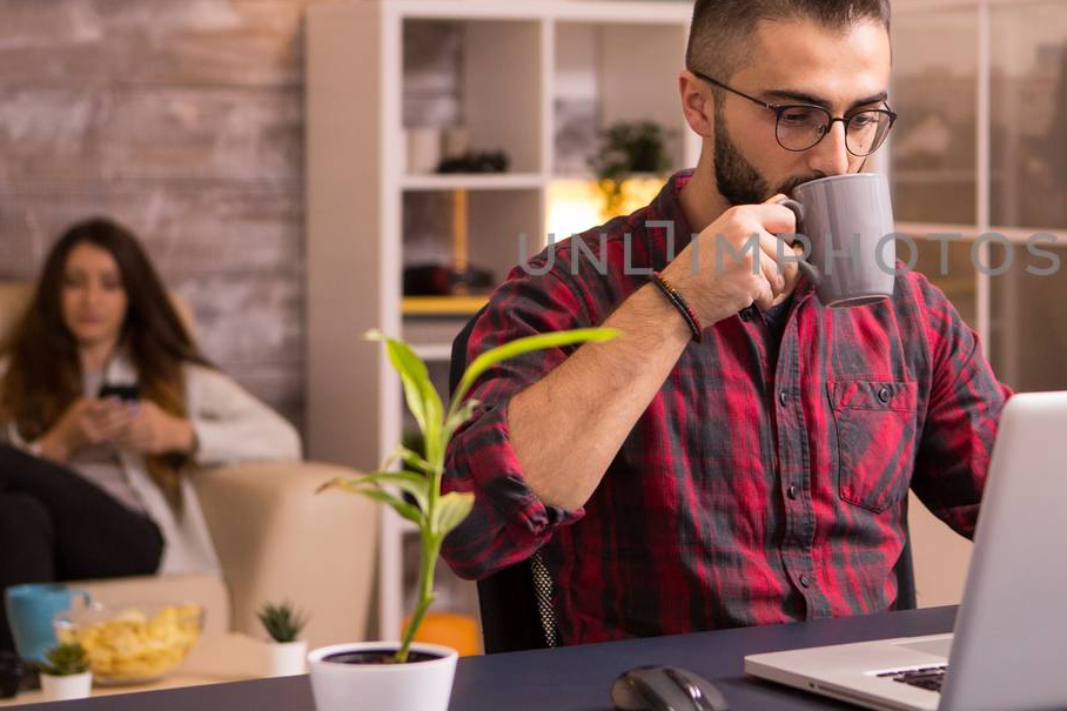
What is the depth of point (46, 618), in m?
3.346
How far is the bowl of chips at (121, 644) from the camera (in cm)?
310.2
